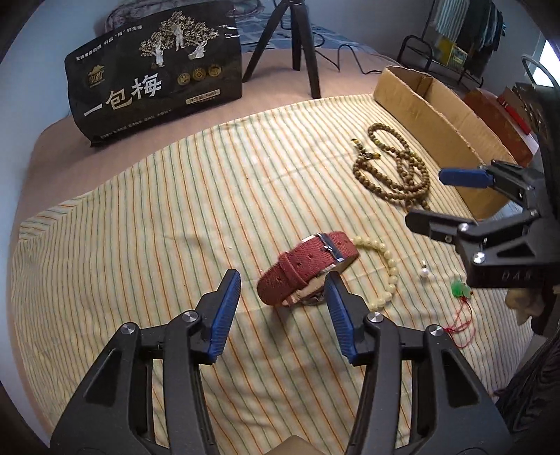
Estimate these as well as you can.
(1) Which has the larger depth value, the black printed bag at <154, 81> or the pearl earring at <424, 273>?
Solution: the black printed bag
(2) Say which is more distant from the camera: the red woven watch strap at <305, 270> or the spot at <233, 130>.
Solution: the spot at <233, 130>
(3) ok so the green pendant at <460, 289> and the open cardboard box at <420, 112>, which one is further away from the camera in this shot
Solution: the open cardboard box
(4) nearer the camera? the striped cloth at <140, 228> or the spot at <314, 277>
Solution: the spot at <314, 277>
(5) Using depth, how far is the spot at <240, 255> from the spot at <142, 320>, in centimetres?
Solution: about 9.3 cm
